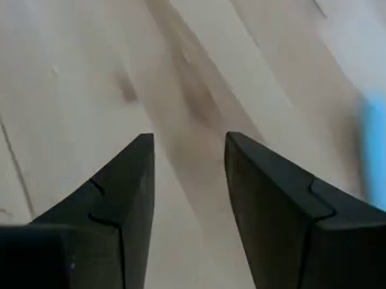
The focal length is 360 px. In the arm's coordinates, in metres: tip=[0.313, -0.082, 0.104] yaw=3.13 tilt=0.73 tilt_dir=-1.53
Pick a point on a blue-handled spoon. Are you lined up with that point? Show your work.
Blue-handled spoon: at (376, 163)
Going straight down, the gripper lands at: (186, 195)
Gap right in the picture ≈ 0.122 m
Gap up in the picture ≈ 0.019 m
Picture right, in the arm's axes = (cos(yaw), sin(yaw)) = (cos(3.13), sin(3.13)) = (-1.000, 0.012)
Picture up, in the arm's axes = (-sin(yaw), cos(yaw)) = (-0.012, -1.000)
Move = gap right × picture right + gap up × picture up = 0.122 × (-1.000, 0.012) + 0.019 × (-0.012, -1.000) = (-0.122, -0.018) m
New position = tip + move = (0.313, -0.082) + (-0.122, -0.018) = (0.191, -0.100) m
Distance to move = √((-0.122)² + (-0.018)²) = 0.123 m
Lined up (within 0.02 m)? 0.123 ≥ 0.02, so no
